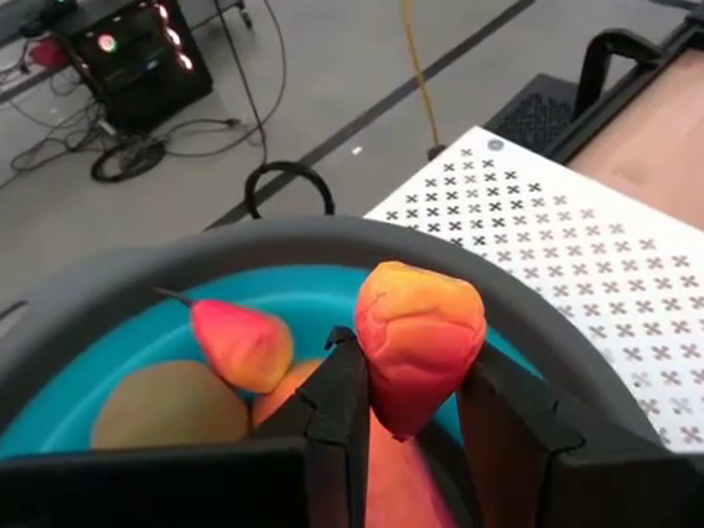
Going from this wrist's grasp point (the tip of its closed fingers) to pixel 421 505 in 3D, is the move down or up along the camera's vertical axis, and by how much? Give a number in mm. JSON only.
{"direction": "down", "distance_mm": 46}

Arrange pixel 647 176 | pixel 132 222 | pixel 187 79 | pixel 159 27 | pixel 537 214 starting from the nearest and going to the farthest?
1. pixel 537 214
2. pixel 647 176
3. pixel 132 222
4. pixel 159 27
5. pixel 187 79

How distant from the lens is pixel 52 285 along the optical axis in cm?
16.8

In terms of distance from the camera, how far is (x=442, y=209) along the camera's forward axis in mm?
262

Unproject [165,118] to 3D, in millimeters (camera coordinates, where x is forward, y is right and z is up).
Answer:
(2314, -896, 701)

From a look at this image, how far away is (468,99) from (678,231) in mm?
1875

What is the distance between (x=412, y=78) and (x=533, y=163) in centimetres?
200.4

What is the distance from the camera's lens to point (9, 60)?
2188mm

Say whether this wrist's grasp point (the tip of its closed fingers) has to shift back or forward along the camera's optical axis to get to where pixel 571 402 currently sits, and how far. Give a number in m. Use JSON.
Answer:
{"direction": "back", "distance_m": 0.038}

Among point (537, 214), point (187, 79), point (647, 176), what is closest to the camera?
point (537, 214)

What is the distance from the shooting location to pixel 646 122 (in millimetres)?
459

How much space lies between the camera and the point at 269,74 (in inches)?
93.43

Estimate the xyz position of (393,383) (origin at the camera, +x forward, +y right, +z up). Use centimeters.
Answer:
(9.0, 0.8, -2.3)

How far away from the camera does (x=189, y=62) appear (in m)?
2.261

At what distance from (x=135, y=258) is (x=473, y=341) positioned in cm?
12.6

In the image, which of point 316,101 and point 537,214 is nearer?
point 537,214

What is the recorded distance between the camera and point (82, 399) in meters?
0.163

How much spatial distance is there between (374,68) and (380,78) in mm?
105

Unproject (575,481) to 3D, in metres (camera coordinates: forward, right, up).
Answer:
(0.051, 0.025, -0.024)

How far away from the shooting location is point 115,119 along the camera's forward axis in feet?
7.155

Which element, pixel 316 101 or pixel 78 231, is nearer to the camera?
pixel 78 231

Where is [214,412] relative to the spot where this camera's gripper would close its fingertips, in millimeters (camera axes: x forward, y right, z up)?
(41, -57, -26)

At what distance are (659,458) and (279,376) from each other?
13.7 cm

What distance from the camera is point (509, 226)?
246 mm

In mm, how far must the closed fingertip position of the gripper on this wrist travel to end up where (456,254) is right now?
45

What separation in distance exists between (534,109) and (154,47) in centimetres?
184.9

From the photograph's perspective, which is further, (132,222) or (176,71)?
(176,71)
